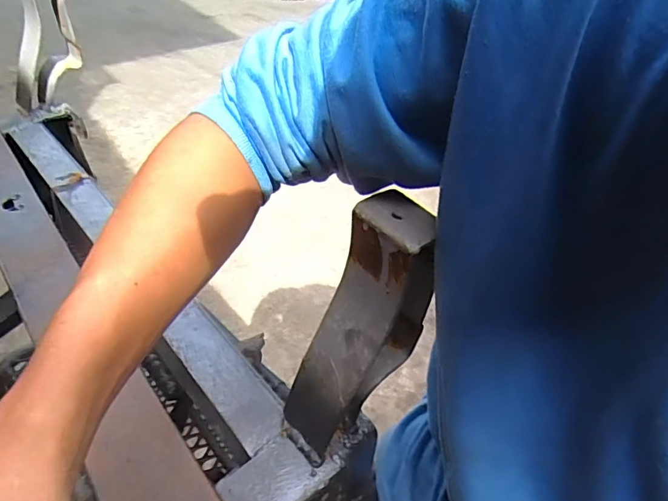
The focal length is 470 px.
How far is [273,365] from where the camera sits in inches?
63.42

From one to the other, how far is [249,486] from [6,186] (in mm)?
515

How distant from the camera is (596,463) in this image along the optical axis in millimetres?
243

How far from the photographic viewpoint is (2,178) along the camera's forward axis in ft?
2.01

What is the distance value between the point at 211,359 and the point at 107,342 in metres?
0.23

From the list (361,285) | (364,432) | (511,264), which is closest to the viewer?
(511,264)

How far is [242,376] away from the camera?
0.41 meters

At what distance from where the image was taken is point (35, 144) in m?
0.66

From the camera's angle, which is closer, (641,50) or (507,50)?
(641,50)

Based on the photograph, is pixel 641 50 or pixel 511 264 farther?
pixel 511 264

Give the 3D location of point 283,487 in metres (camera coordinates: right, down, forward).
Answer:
(-0.036, 0.173, 0.340)

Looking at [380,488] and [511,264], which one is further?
[380,488]

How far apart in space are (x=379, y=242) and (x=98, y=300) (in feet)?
0.49

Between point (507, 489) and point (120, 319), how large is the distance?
250 millimetres

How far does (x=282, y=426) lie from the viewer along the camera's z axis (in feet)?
1.24

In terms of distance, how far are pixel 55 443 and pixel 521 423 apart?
239 millimetres

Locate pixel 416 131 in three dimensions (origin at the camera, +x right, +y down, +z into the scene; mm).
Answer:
(42, -61, 239)

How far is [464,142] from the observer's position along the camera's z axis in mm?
219

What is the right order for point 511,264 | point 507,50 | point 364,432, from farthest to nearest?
point 364,432
point 511,264
point 507,50

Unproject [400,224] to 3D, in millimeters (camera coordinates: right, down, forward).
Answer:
(39, -15, 269)

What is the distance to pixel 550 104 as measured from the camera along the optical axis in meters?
0.19

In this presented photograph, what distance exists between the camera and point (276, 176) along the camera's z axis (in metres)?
0.28

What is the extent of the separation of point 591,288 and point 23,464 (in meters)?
0.23
